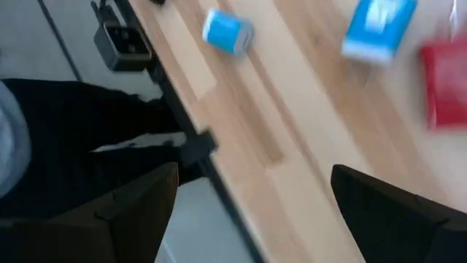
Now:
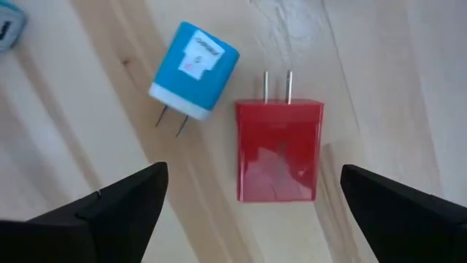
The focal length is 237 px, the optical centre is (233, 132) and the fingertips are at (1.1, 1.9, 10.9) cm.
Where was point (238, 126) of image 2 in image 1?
[426, 66]
